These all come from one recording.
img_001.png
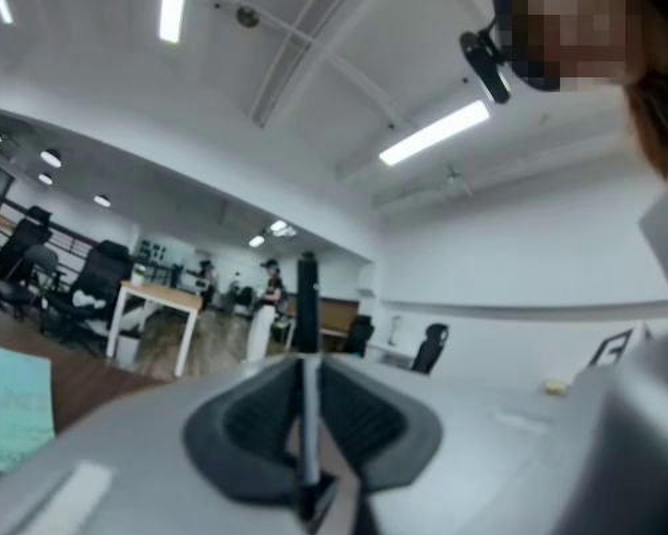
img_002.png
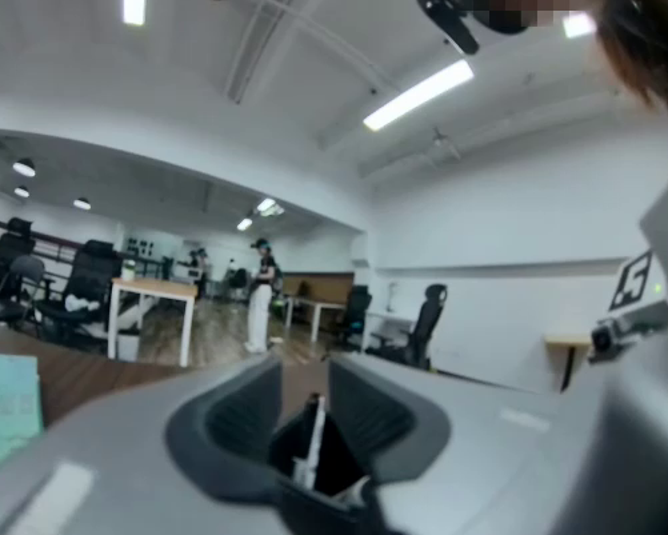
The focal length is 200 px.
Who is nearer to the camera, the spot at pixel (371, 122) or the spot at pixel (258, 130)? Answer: The spot at pixel (371, 122).
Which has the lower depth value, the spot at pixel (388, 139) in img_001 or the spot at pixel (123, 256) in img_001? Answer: The spot at pixel (123, 256) in img_001.
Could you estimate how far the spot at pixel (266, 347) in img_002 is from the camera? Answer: ~2.59 m.
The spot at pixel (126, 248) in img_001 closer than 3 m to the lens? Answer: Yes.
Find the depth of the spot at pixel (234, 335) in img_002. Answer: ~2.83 m.
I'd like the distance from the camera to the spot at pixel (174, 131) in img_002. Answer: ~1.62 m.
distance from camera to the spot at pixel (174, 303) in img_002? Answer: ~3.54 m.
